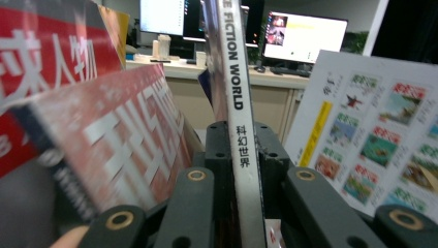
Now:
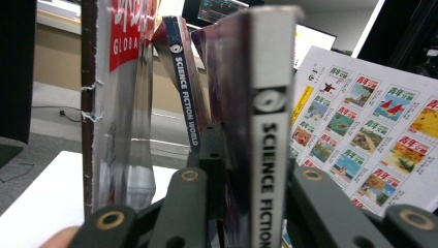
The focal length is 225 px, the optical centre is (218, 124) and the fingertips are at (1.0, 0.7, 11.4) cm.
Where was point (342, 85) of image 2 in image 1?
[372, 97]
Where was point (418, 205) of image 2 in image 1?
out of view
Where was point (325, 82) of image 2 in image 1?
[347, 94]
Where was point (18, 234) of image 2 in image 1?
out of view
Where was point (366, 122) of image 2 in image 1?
[418, 147]
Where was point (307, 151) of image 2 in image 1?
[338, 187]
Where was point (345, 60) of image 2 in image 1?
[370, 63]
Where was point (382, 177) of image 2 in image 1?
out of view
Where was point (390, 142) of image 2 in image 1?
out of view
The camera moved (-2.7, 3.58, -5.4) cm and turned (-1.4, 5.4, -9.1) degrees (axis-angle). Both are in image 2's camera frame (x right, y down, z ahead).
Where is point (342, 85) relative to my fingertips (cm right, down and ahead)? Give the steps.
In image 1: (372, 97)
Lens distortion: small
Corrected for the turn = (372, 97) rotated by (1.4, -5.4, 9.1) degrees = (346, 115)
Parallax in y = 115 - 85 = 30 px
Pixels from centre = 115 - 124 = -9 px
Depth = (focal length × move down - pixels from centre × move ahead) / parallax = (225 × 3.58 - (-9) × (-5.4)) / 30 = (805.5 - 48.6) / 30 = 756.9 / 30 = 25.2 cm
Right of the camera = (x - centre x) × depth / focal length = (342 - 218) × 25.2 / 225 = 13.9 cm
Down from the camera = (y - centre y) × depth / focal length = (85 - 124) × 25.2 / 225 = -4.4 cm
From the fingertips = (right, down, depth) - fingertips = (13.9, -4.4, 25.2) - (1.0, 0.7, 11.4) = (12.9, -5.1, 13.8) cm
If I closed now, would that point be between the fingertips? no
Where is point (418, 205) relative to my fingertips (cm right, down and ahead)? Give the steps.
In image 1: out of view, so can't triangulate
Depth by eye ≈ 17.8 cm
Right of the camera ≈ 16.0 cm
Down from the camera ≈ 6.5 cm
From the fingertips = (right, down, depth) - fingertips = (16.0, 6.5, 17.8) - (1.0, 0.7, 11.4) = (15.0, 5.8, 6.4) cm
If I closed now, would that point be between the fingertips? no
